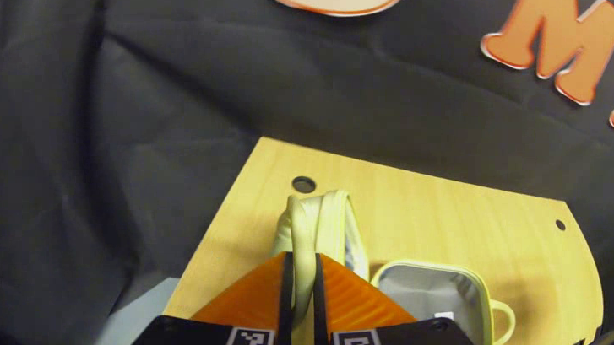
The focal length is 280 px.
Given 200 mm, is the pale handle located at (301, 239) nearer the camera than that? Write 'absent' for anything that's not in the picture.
yes
